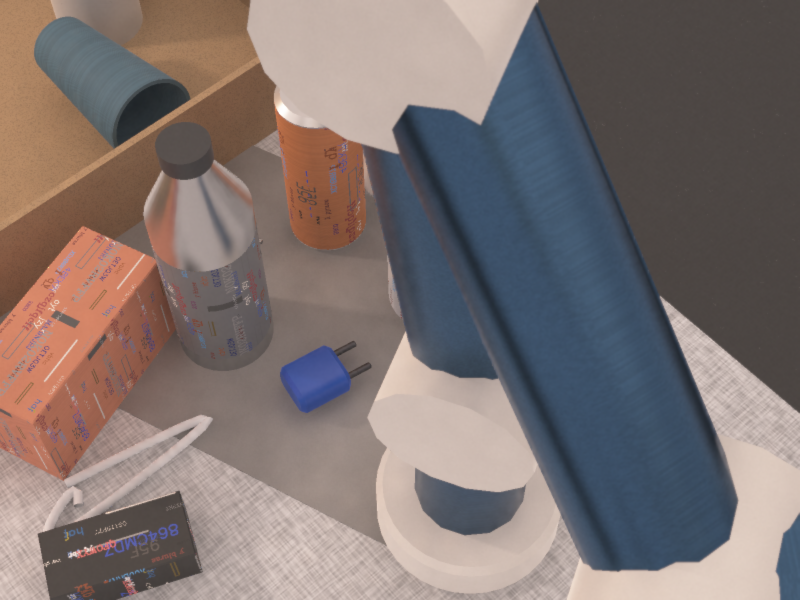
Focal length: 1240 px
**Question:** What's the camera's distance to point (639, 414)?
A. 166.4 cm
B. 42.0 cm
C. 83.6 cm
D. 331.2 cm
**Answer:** B. 42.0 cm

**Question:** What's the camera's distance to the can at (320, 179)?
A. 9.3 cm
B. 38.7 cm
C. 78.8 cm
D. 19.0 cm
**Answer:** C. 78.8 cm

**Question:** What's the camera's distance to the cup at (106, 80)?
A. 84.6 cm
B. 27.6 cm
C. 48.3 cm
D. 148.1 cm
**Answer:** A. 84.6 cm

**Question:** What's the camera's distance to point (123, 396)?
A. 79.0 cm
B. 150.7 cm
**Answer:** A. 79.0 cm

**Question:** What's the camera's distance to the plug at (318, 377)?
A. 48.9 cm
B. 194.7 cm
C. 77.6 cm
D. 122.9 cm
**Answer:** C. 77.6 cm

